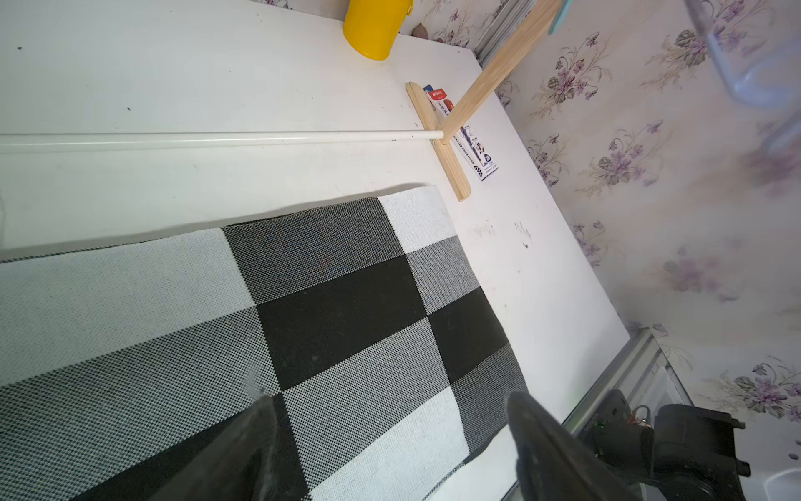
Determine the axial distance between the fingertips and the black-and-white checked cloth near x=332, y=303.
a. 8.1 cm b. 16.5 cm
b

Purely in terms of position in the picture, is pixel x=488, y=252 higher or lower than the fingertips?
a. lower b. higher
b

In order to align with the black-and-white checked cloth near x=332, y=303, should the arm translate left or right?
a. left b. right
a

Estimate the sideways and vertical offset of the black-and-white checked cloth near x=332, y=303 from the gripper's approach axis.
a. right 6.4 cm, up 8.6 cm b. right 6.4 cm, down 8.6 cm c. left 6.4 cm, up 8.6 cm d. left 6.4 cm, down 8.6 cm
d

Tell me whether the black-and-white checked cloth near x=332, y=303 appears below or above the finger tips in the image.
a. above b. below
a

